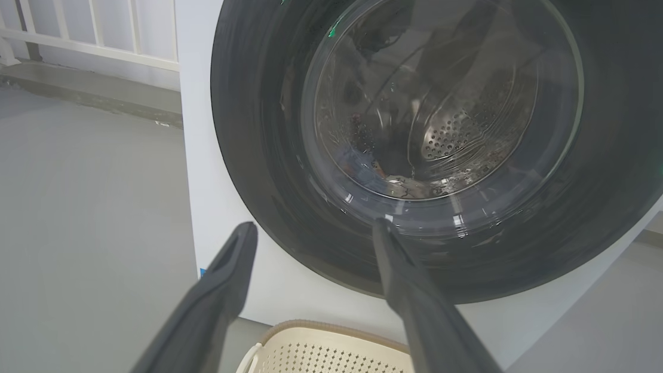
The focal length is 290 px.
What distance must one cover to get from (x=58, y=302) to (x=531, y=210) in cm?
79.9

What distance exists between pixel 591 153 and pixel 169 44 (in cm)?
126.2

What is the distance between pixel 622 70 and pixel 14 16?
72.57 inches

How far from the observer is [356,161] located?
38.6 centimetres

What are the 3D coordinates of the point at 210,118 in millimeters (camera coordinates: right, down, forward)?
(-147, -83, 348)

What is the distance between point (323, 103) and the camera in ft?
1.120

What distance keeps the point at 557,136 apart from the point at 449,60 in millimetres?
142

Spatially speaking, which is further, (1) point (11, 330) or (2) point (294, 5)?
(1) point (11, 330)

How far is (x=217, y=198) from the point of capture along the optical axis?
1.351 feet

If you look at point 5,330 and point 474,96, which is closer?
point 474,96

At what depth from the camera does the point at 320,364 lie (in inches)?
18.91

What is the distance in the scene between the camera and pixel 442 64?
1.025ft

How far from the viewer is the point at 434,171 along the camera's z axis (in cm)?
38.4

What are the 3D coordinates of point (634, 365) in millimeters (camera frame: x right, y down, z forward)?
(679, 403, 635)

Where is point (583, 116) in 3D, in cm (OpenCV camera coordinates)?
(25.1, -7.0, 28.6)

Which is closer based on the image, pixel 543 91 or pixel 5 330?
pixel 543 91

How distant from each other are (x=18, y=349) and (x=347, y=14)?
2.347 ft

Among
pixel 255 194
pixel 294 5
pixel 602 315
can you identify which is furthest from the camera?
pixel 602 315

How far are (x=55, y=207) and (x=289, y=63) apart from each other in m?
0.828

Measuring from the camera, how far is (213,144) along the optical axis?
367mm

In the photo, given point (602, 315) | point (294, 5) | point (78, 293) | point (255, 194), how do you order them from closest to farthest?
point (294, 5), point (255, 194), point (78, 293), point (602, 315)

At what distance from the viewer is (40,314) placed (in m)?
0.499

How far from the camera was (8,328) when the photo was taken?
18.39 inches
